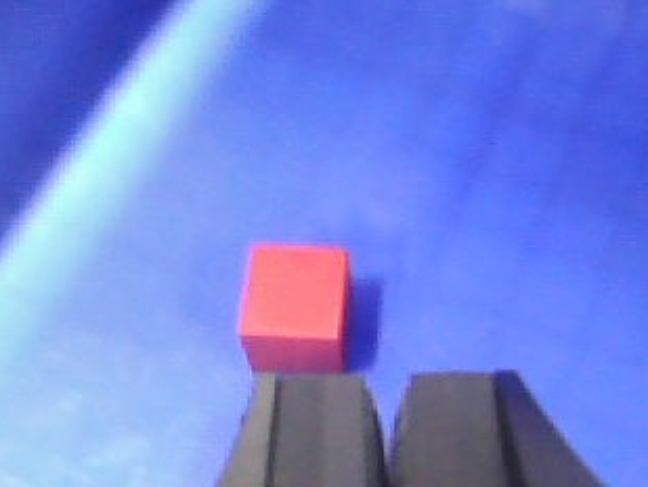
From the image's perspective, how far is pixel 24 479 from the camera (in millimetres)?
383

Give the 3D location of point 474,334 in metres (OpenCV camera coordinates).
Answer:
(0.058, 0.035, 0.399)

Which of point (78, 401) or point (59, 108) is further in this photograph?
point (59, 108)

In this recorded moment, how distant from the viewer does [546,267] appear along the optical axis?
413mm

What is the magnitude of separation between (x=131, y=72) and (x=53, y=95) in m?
0.037

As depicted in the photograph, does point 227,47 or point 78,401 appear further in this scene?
point 227,47

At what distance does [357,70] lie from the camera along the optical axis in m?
0.477

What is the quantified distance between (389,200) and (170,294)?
0.318ft

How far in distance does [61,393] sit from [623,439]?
0.205 m

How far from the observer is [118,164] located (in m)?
0.454

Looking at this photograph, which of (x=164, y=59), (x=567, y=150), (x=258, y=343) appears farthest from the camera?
(x=164, y=59)

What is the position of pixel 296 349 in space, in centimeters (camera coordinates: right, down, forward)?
(-0.9, 3.7, 37.2)

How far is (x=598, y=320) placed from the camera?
0.398m

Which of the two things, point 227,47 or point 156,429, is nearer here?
point 156,429

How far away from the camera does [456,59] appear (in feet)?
1.563

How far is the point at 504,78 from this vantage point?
468 mm

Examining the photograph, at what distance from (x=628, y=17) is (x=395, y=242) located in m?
0.167

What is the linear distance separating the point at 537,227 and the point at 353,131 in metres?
0.093

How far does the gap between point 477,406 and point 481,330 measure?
0.972ft

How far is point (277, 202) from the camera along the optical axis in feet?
1.441

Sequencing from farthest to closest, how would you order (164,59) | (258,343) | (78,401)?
1. (164,59)
2. (78,401)
3. (258,343)

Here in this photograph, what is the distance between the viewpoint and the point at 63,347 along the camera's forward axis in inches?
16.10

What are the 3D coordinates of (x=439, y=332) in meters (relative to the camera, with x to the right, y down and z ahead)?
(0.044, 0.034, 0.400)
